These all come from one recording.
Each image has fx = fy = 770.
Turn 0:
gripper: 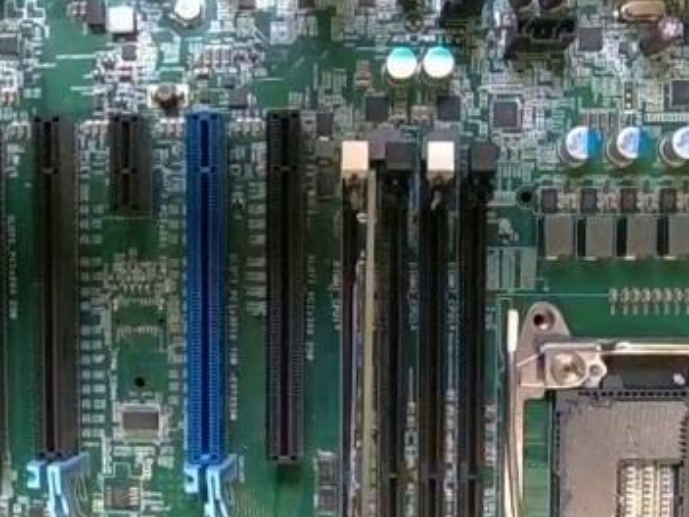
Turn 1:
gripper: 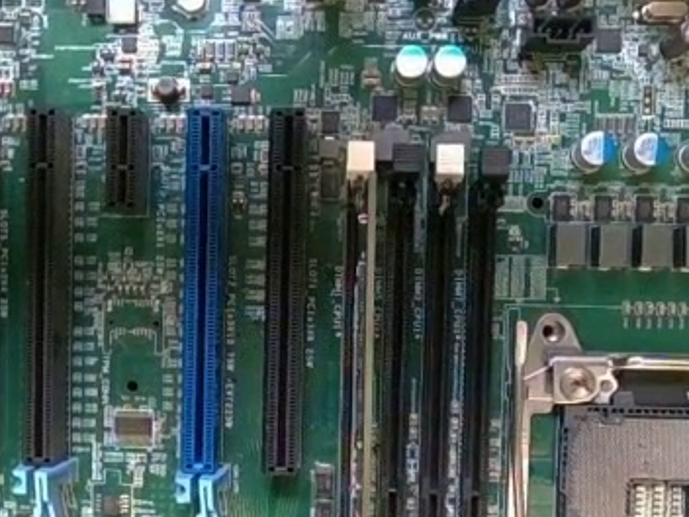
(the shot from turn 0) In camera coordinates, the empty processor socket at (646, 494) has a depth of 7.9 in.
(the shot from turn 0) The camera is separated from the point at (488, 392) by 8.0 in.
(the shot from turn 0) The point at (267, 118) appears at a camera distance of 7.9 in.
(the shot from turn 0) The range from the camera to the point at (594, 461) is 7.9 in.
